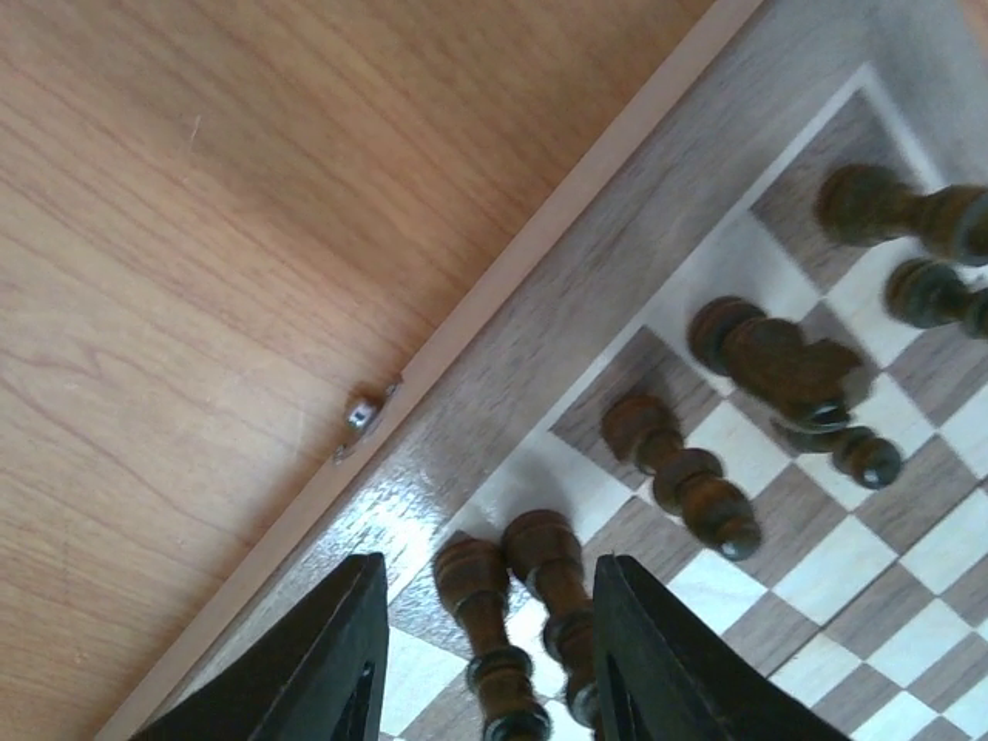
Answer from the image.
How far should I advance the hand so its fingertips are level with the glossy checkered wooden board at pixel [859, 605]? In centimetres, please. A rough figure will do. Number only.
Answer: 6
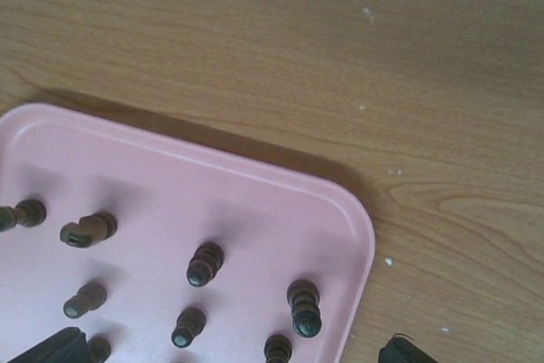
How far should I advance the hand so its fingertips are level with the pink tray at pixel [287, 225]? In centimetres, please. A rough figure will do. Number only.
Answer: 13
